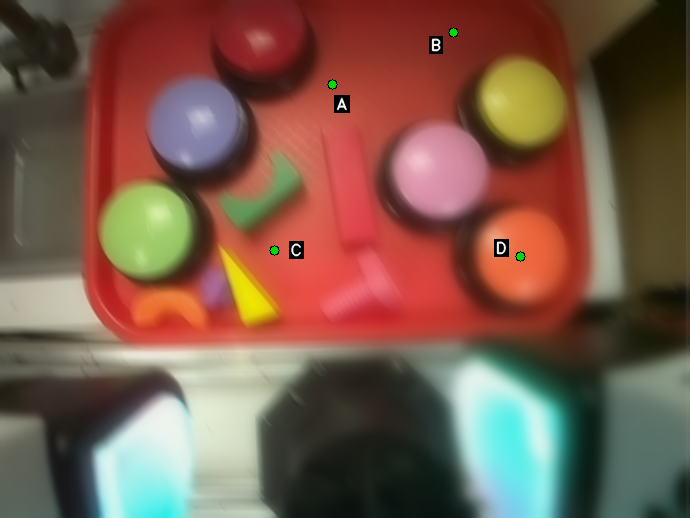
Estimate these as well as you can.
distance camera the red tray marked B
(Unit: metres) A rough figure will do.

I'd estimate 0.30 metres.

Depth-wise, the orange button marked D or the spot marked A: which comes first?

The closer one is the orange button marked D.

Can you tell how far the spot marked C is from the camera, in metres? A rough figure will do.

Roughly 0.29 metres from the viewpoint.

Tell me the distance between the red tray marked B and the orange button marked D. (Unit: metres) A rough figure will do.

The distance is about 0.20 metres.

